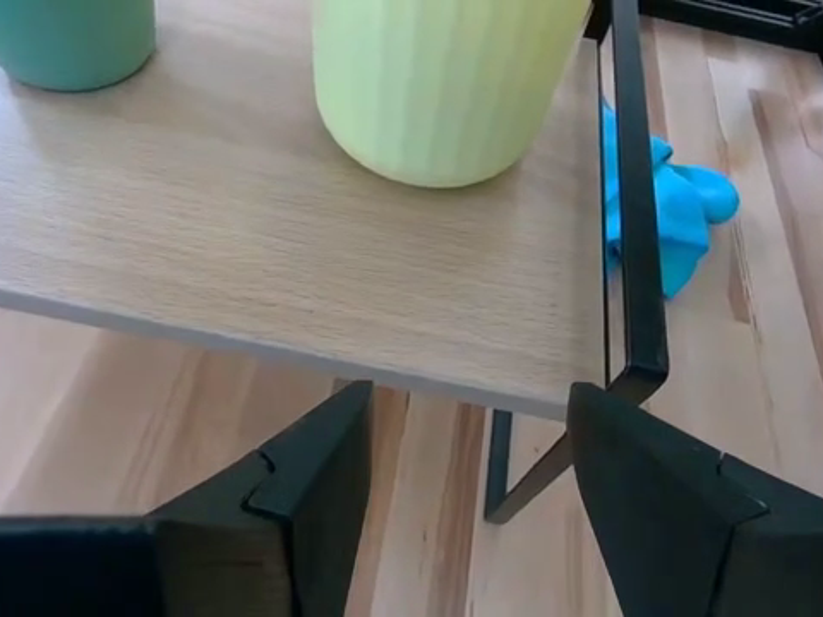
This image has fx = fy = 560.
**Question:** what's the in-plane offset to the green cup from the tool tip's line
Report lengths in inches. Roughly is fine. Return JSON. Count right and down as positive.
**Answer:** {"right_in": -5, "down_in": -3}

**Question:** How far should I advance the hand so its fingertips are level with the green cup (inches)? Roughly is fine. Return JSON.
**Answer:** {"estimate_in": 4}

